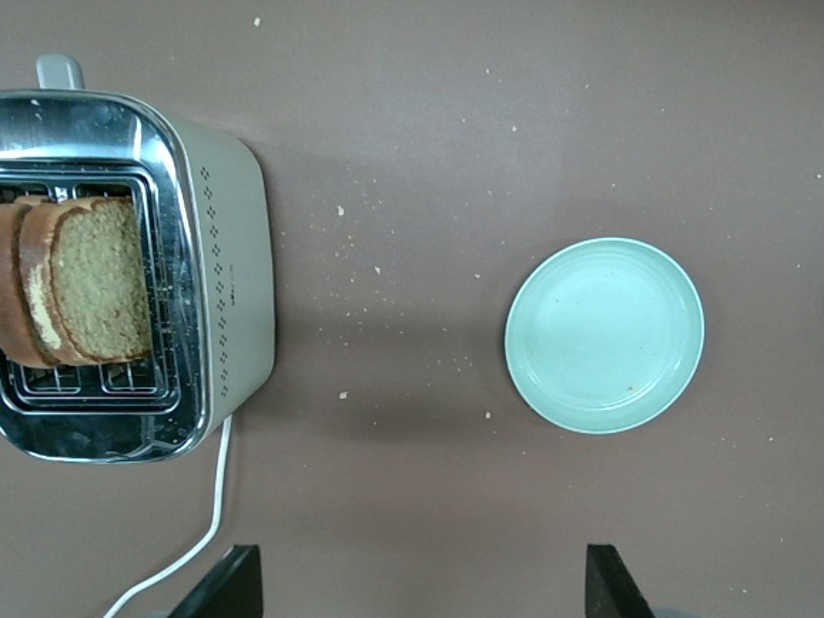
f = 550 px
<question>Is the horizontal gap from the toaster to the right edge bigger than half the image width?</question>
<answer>yes</answer>
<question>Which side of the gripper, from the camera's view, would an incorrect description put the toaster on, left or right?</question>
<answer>right</answer>
